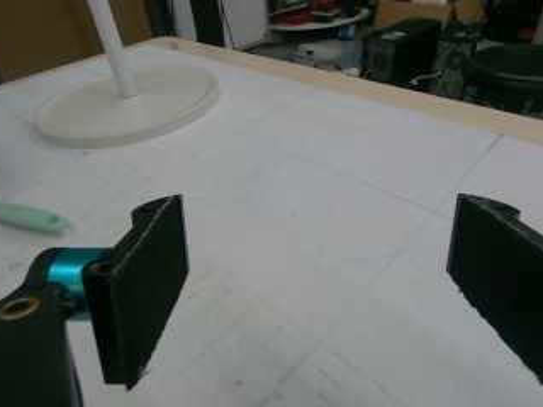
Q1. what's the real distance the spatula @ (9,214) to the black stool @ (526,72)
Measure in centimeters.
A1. Approx. 110.2 cm

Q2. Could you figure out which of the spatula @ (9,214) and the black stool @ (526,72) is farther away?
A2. The black stool

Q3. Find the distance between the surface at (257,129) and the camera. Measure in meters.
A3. Approx. 0.360 m

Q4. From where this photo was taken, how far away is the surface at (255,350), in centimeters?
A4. Approx. 17.9 cm

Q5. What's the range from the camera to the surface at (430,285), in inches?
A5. Approx. 7.9 in

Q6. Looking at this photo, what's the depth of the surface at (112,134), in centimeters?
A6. Approx. 35.7 cm

